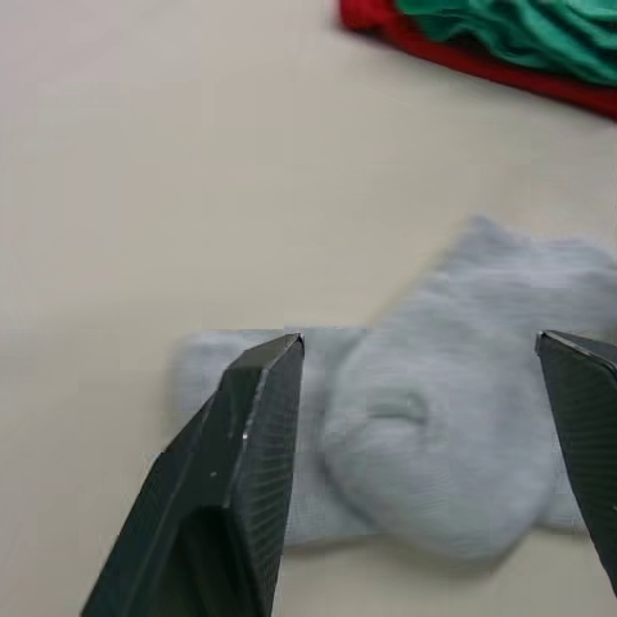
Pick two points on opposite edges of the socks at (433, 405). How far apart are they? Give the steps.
Physical size ≈ 9.8 cm
Edges: (391, 305), (498, 559)
Size in the image = √((498 - 391)² + (559 - 305)²) = 276 px
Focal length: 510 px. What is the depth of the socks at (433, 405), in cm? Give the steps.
Depth = focal length · physical size / size in the image = 510 · 9.8 / 276 = 18.1 cm
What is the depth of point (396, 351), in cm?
19.0
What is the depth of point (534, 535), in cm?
15.5
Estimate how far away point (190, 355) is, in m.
0.18
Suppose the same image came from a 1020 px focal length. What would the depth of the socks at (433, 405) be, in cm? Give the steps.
Depth = focal length · physical size / size in the image = 1020 · 9.8 / 276 = 36.2 cm
